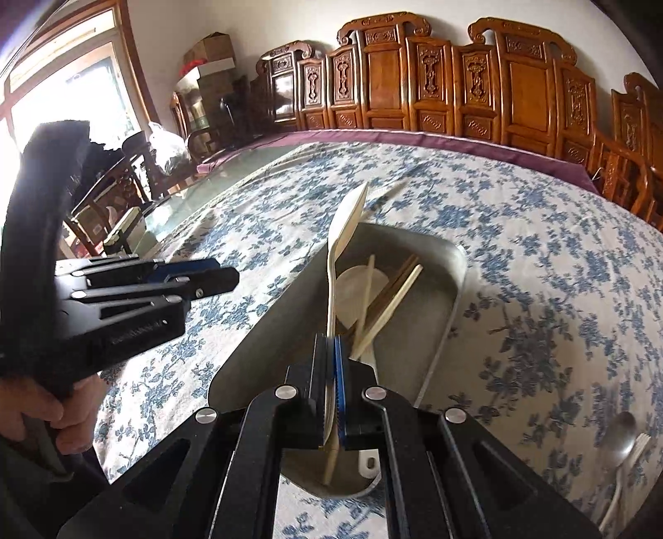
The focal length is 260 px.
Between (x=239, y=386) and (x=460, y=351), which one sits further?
(x=460, y=351)

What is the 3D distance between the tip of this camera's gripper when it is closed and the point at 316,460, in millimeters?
93

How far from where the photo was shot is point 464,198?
0.335 m

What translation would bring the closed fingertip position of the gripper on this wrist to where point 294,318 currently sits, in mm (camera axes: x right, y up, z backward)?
(-30, 5, -78)

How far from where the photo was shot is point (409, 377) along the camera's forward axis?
0.179 m

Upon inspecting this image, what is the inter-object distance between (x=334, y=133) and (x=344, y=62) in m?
0.449

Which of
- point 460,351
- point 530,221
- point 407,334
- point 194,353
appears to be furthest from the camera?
point 530,221

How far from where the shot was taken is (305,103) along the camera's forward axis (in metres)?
1.278

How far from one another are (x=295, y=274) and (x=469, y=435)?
248 millimetres

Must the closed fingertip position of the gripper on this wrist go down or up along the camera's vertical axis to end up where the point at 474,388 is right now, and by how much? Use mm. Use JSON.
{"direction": "down", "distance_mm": 46}

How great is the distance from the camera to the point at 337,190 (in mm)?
419

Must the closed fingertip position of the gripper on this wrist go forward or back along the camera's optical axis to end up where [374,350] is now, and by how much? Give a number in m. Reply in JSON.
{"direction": "forward", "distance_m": 0.074}

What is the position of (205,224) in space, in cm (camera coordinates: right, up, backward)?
(-22.9, 10.2, -42.4)

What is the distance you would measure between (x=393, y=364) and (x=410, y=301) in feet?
0.213

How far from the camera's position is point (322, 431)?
0.069m

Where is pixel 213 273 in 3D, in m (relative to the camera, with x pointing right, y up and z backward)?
(-0.074, 0.004, -0.151)

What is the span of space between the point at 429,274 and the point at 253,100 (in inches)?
75.42

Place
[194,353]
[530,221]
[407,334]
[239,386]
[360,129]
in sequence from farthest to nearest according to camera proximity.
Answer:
[360,129] > [530,221] > [194,353] > [407,334] > [239,386]

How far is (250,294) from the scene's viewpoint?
0.913 feet

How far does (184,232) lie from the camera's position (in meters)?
0.439

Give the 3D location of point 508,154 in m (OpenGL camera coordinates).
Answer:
(0.680, 0.481, -0.710)

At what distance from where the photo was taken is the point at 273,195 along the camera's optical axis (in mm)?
459

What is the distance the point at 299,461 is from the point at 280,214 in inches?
13.64

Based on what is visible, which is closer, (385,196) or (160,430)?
(160,430)

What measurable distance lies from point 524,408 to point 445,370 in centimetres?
7.7

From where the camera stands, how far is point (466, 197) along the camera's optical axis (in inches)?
13.24

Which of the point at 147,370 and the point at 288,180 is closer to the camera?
the point at 147,370
